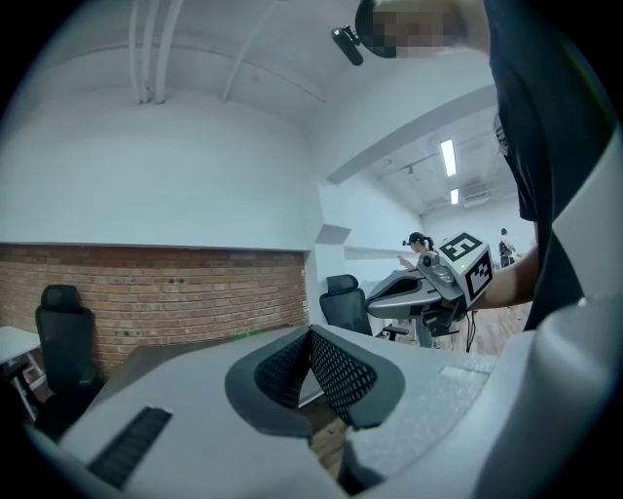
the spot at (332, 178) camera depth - 5 feet
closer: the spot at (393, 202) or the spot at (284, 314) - the spot at (284, 314)
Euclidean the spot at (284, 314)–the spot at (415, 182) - 14 feet
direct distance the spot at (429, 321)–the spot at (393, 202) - 13 feet
